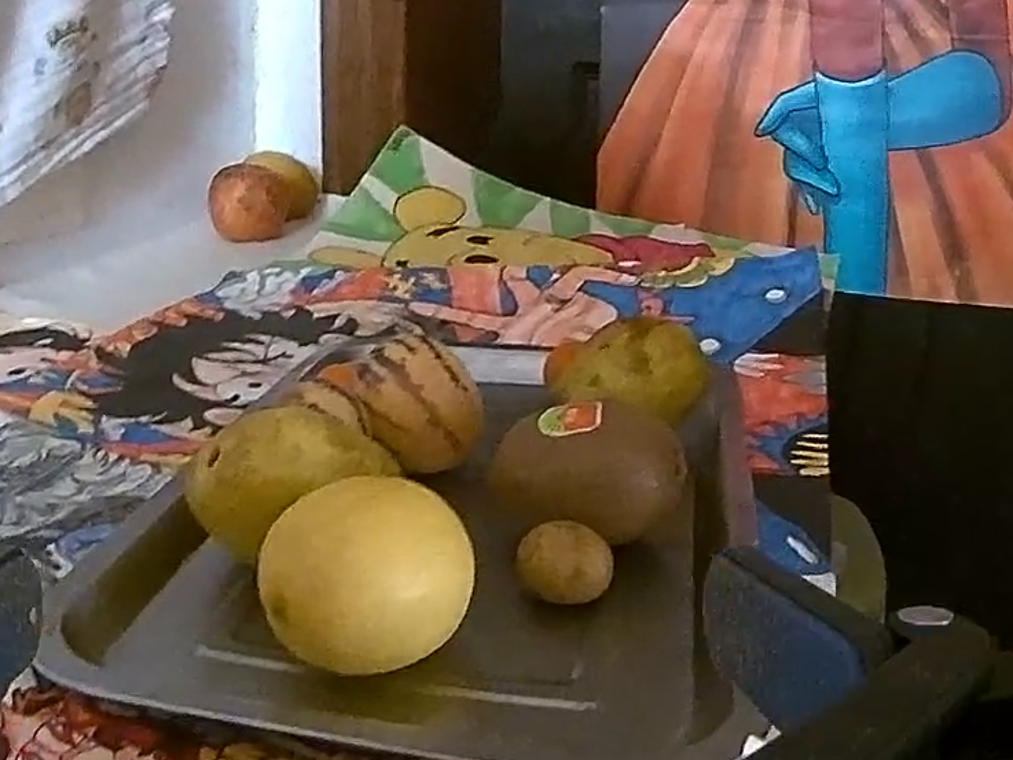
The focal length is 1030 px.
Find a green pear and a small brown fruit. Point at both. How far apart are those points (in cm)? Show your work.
Green pear: pixel (286, 476), depth ≈ 30.1 cm
Small brown fruit: pixel (564, 561), depth ≈ 29.7 cm
Difference across the image ≈ 8.6 cm
Depth difference = 30.1 - 29.7 = 0.4 cm
Straight-line distance = sqrt(difference across the image^2 + depth difference^2) = sqrt(8.6^2 + 0.4^2) = 8.6 cm
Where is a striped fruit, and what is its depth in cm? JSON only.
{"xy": [417, 414], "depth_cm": 37.9}
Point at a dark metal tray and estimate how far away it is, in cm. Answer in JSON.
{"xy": [499, 689], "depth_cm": 26.5}
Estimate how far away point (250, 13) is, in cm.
86.1
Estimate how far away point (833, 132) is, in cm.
92.1
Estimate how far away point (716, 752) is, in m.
0.212
